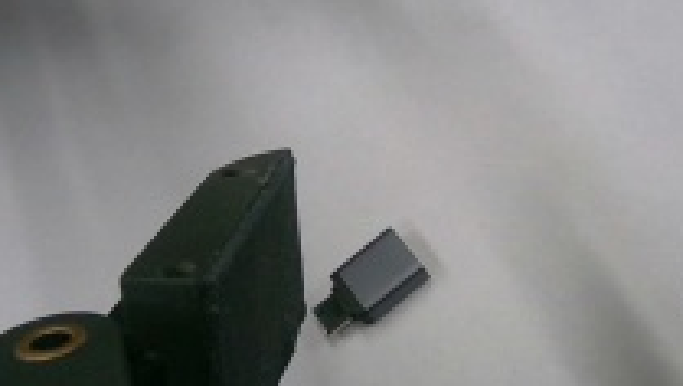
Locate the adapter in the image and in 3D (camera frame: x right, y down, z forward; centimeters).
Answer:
(374, 276), at (0.8, 1.8, 15.6)

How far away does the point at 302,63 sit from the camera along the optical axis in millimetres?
203

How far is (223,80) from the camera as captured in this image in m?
0.212

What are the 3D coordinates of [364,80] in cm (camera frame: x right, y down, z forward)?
(0.7, -3.0, 19.2)

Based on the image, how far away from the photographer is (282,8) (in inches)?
8.52

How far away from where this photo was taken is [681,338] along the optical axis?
131 mm

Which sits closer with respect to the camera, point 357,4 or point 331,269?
point 331,269

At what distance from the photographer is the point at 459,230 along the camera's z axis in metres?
0.161

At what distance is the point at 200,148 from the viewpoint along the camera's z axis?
203 mm

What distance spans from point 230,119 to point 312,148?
29 millimetres

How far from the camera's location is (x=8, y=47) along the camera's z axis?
0.258 meters

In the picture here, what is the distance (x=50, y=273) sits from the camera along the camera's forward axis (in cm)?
20.3

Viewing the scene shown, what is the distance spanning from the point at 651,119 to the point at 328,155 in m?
0.080

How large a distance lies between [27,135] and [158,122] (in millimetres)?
47

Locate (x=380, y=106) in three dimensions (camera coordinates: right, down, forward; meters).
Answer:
(0.011, -0.022, 0.186)

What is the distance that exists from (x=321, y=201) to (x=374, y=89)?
0.034 meters

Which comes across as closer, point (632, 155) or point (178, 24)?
point (632, 155)

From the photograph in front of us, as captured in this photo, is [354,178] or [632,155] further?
[354,178]
